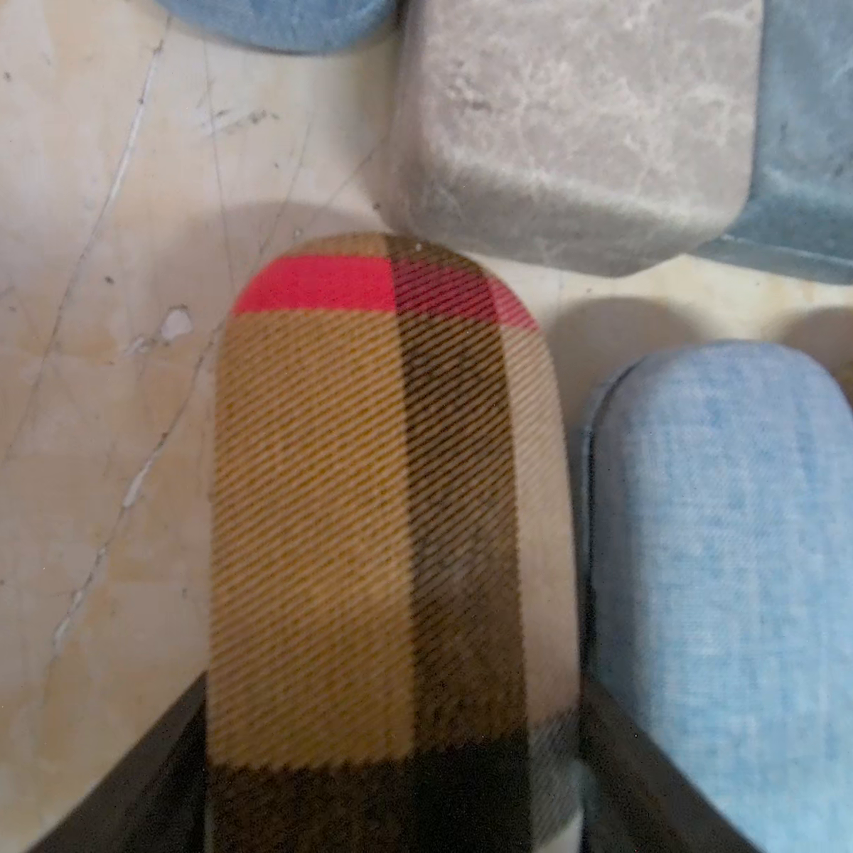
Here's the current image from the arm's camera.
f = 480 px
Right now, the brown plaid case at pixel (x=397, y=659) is 3.5 centimetres from the gripper tips.
